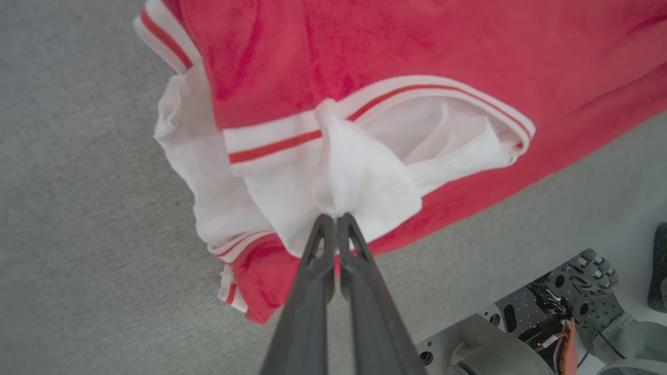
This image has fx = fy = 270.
The distance from the camera to the garment at (427, 39) is 6.2 inches.
From the lens, the spot at pixel (413, 82) is about 6.1 inches away.
The camera is separated from the spot at pixel (132, 312) by 6.4 inches.
The range from the camera to the spot at pixel (88, 284) is 6.0 inches.
In this image, the spot at pixel (563, 156) is behind the spot at pixel (379, 12) by roughly 2.8 inches.
Along the camera's viewing axis, the spot at pixel (439, 110) is 6.2 inches out.
